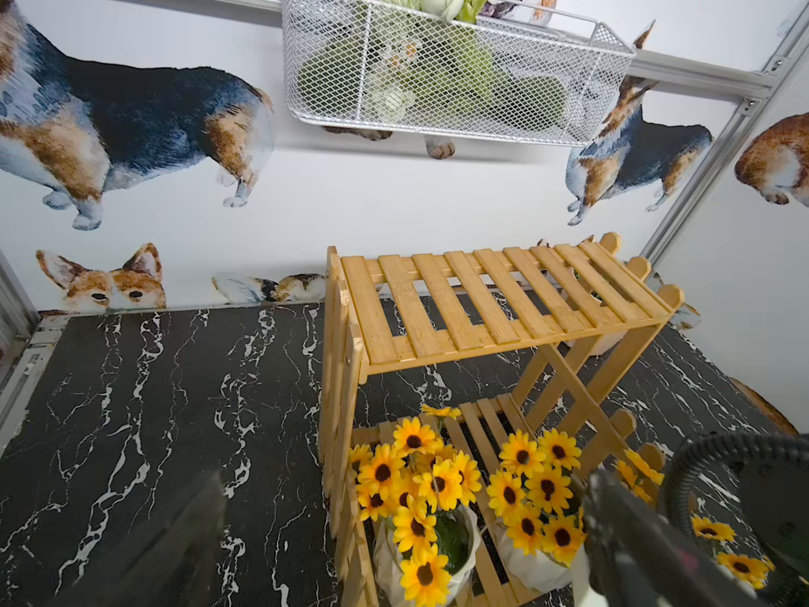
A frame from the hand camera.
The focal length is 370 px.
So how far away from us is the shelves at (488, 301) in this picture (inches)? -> 11 inches.
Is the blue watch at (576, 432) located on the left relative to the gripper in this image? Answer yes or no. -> I can't find the blue watch in this picture.
